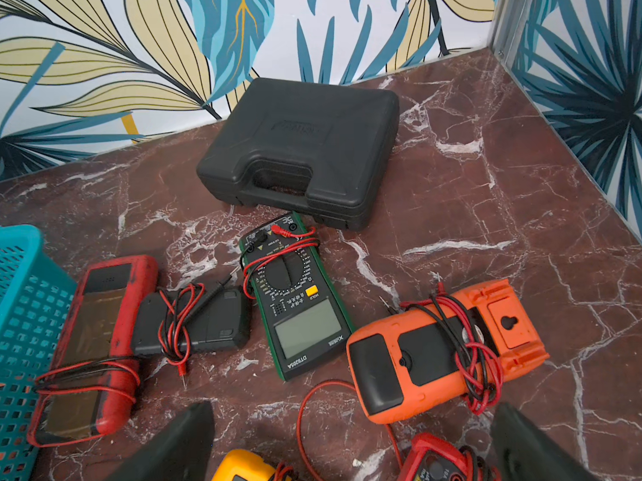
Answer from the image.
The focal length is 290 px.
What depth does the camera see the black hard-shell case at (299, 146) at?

0.364 m.

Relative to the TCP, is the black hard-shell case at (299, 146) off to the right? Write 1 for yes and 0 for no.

0

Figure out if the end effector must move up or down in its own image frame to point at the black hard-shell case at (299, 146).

Up.

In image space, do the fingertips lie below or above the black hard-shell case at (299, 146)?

Below.

